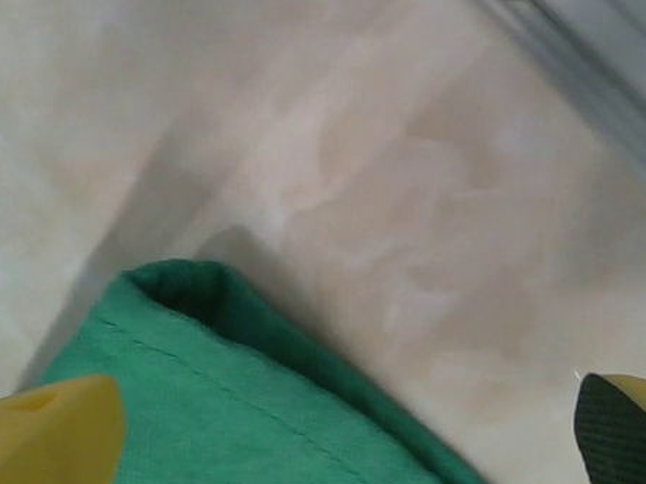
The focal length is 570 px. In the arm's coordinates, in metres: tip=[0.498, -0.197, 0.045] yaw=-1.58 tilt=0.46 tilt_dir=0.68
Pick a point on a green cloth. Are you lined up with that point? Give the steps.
Green cloth: at (257, 430)
Where the gripper would land: (395, 338)
Error right in the picture ≈ -0.030 m
Error up in the picture ≈ -0.022 m
Picture right, in the arm's axes = (cos(yaw), sin(yaw)) = (cos(-1.58), sin(-1.58)) = (-0.009, -1.000)
Picture up, in the arm's axes = (-sin(yaw), cos(yaw)) = (1.000, -0.009)
Move = error right × picture right + error up × picture up = -0.030 × (-0.009, -1.000) + (-0.022) × (1.000, -0.009) = (-0.022, 0.030) m
Goal = tip + move = (0.498, -0.197) + (-0.022, 0.030) = (0.476, -0.167) m
Distance to move = √((-0.022)² + 0.030²) = 0.037 m
Lined up (within 0.02 m)? 0.037 ≥ 0.02, so no
